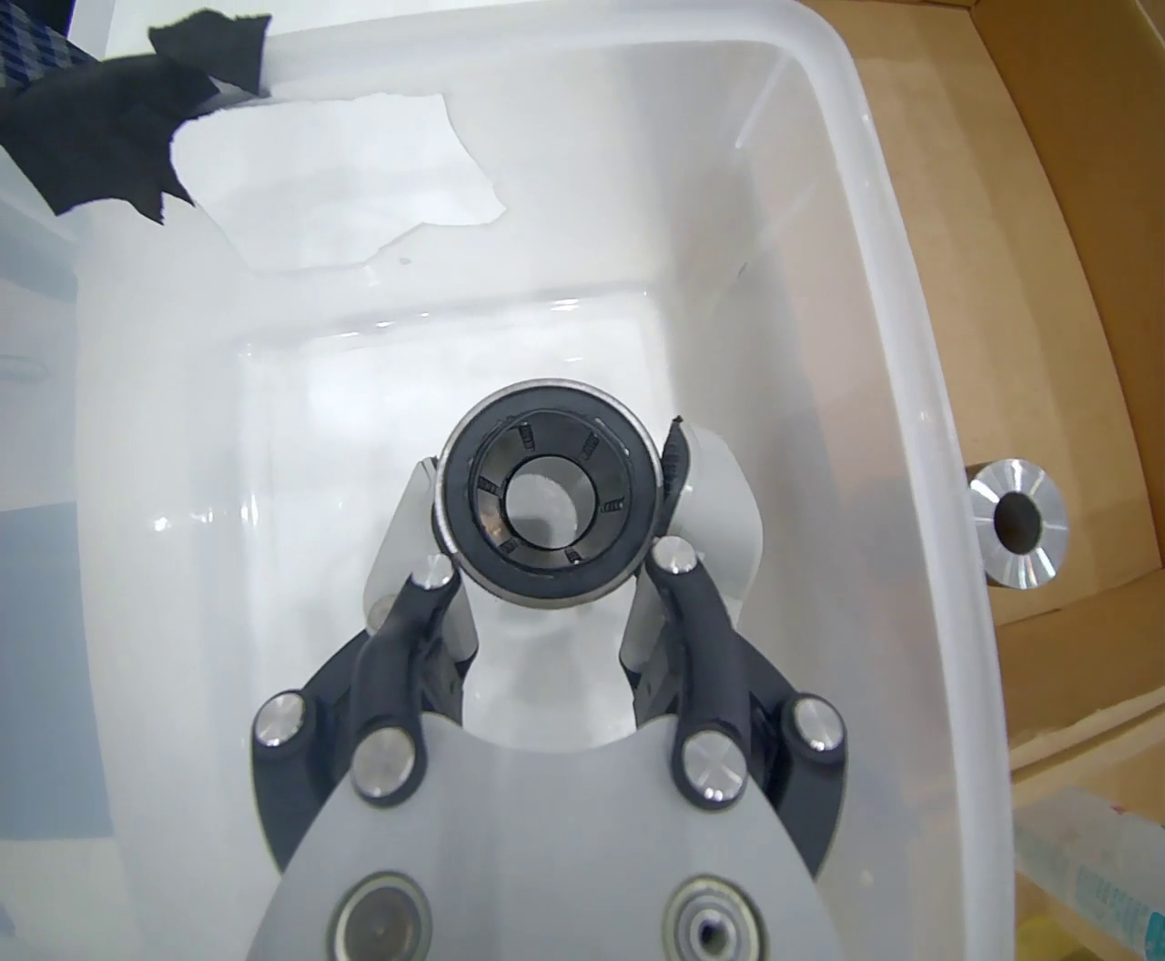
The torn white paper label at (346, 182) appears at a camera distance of 10.7 centimeters.
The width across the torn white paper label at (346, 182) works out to 7.0 centimeters.
